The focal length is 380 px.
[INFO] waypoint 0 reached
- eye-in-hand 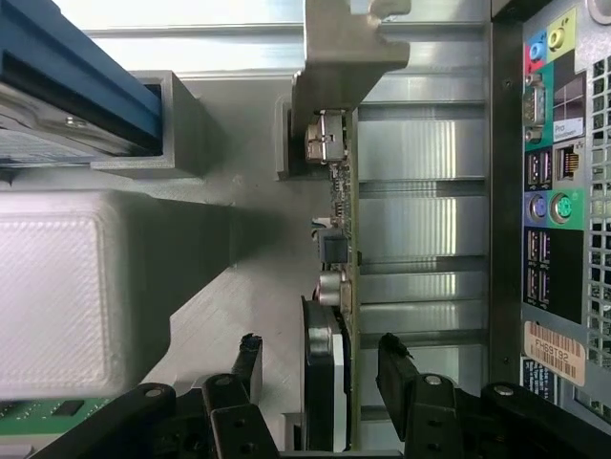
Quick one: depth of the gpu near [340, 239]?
11.7 cm.
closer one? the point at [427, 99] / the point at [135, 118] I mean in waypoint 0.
The point at [135, 118].
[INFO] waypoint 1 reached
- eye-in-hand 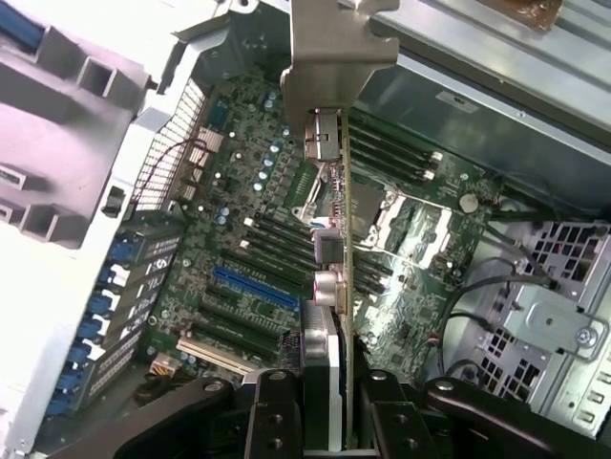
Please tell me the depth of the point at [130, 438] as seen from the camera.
7.8 cm.
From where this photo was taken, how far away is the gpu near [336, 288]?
13.2 cm.
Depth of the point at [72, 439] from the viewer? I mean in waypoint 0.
7.7 cm.
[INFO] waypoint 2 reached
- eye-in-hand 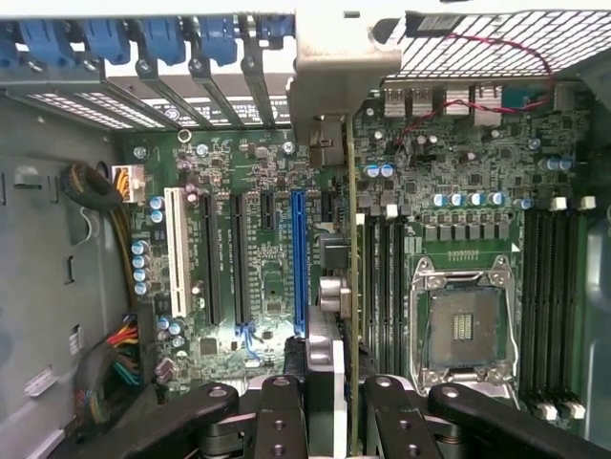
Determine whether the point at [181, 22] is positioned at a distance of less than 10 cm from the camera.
No.
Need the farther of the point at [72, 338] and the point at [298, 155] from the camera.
The point at [298, 155].
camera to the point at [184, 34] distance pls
13.7 cm.
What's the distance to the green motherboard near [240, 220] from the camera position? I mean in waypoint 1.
38.6 cm.
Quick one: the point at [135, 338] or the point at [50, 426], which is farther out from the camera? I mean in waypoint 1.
The point at [135, 338].
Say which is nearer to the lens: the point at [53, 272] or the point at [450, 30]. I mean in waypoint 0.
The point at [53, 272].
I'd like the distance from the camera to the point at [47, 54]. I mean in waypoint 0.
8.2 cm.
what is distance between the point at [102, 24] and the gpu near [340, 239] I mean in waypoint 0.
17.2 cm.
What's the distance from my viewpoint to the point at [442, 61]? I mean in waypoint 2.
18.7 cm.
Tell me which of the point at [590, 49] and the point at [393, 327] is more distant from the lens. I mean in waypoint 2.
The point at [393, 327].
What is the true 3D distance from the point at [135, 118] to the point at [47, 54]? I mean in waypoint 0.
4.6 cm.
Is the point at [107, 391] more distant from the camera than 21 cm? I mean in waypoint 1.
Yes.
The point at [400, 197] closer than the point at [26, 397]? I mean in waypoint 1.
No.
